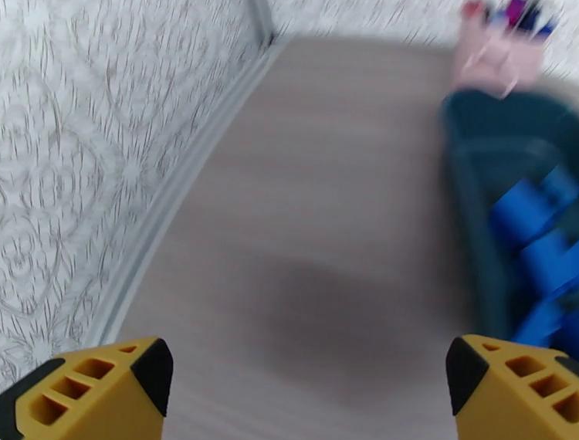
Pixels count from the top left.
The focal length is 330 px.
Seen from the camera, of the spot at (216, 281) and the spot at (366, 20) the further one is the spot at (366, 20).
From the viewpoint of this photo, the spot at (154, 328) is 22.6 cm away.
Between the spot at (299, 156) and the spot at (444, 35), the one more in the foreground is the spot at (299, 156).
